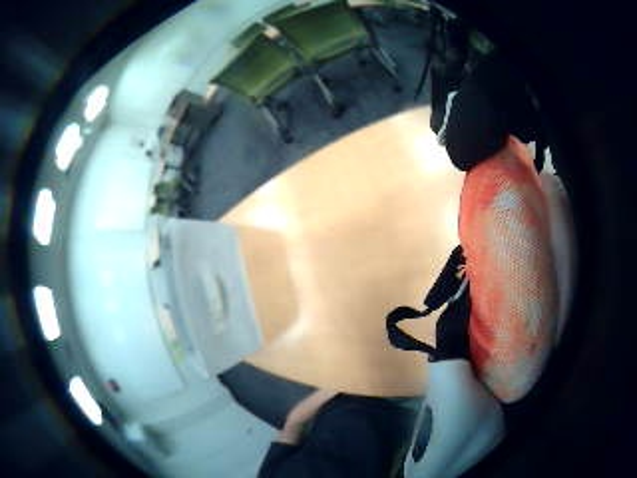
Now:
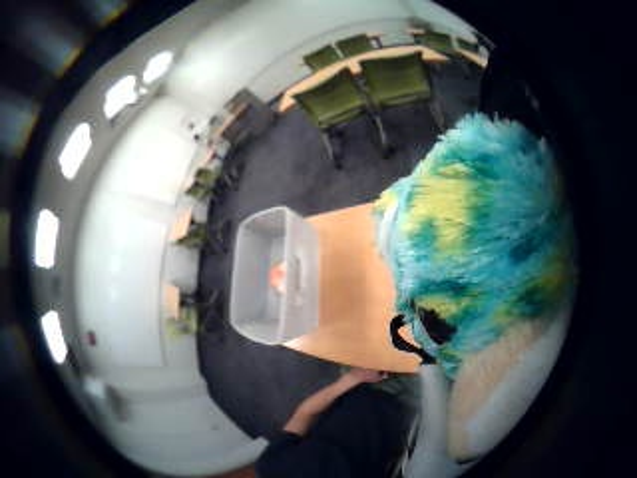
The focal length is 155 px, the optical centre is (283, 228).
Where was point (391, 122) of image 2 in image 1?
[336, 79]
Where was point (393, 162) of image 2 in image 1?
[345, 119]
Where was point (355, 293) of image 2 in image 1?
[291, 309]
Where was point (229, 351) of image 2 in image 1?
hidden
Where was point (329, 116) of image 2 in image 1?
[260, 89]
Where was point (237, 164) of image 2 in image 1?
[193, 167]
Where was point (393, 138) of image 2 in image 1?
[341, 95]
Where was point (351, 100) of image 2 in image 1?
[278, 65]
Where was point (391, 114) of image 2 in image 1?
[333, 70]
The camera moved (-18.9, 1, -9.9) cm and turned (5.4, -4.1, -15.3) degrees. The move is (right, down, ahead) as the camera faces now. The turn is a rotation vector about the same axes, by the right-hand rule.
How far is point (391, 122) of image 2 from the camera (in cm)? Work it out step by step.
In image 1: (336, 79)
Lens distortion: too large to triangulate
Depth ≈ 96.4 cm
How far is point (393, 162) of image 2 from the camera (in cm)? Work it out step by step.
In image 1: (345, 119)
Lens distortion: too large to triangulate
Depth ≈ 91.1 cm
